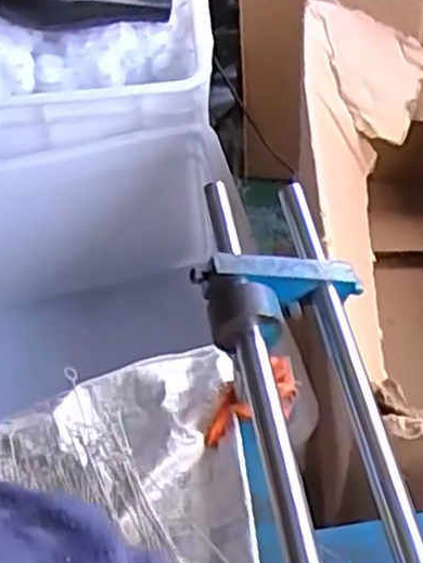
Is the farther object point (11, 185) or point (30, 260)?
point (30, 260)

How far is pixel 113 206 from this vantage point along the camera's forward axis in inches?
39.37

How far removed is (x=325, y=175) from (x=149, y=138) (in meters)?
0.28

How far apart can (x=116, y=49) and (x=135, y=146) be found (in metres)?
0.13

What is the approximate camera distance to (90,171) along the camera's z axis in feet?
3.10

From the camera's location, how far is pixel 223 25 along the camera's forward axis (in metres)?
1.64

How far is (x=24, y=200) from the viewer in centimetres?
96.6

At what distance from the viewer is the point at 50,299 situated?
1.10 meters

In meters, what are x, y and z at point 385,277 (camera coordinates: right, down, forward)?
(0.206, -0.006, 0.978)

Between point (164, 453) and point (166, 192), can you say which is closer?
point (164, 453)

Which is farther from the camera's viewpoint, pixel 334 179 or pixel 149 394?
pixel 334 179

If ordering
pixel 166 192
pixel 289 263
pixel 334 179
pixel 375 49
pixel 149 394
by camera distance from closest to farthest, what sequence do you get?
pixel 289 263 → pixel 149 394 → pixel 334 179 → pixel 375 49 → pixel 166 192

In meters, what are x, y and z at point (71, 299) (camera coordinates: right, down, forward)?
(-0.193, 0.024, 1.105)

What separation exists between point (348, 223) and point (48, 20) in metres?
0.45

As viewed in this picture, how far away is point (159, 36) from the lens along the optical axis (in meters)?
0.96

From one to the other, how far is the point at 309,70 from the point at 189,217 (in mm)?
288

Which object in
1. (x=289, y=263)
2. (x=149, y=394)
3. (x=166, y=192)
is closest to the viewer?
(x=289, y=263)

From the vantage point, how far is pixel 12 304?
1095 millimetres

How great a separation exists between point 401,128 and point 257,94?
0.55m

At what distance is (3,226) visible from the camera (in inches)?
39.31

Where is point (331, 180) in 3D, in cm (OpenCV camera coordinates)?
(10.7, -9.1, 72.2)

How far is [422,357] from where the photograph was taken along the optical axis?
92.3cm

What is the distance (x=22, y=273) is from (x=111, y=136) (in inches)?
10.07
